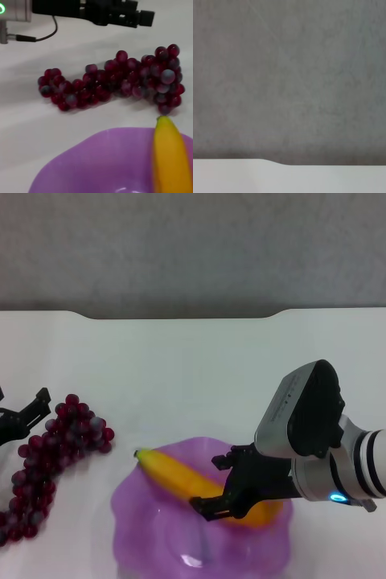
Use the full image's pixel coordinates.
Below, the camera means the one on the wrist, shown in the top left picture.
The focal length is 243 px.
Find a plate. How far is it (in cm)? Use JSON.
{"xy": [93, 161], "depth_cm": 26.6}
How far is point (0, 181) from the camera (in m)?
0.285
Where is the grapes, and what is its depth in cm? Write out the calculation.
Location: (113, 82)
Edges: (41, 94), (182, 77)
Size in the image = √((182 - 41)² + (94 - 77)²) = 142 px
Physical size ≈ 21.4 cm
Depth = focal length × physical size / size in the image = 243 × 21.4 / 142 = 36.6 cm
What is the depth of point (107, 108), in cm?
37.1
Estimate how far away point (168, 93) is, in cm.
34.1
